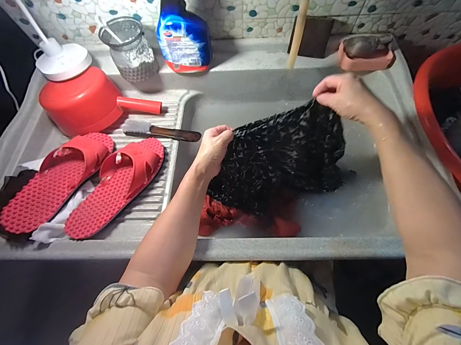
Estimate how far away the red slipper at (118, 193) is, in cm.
50.9
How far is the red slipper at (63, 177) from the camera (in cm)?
50.8
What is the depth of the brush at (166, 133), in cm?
60.9
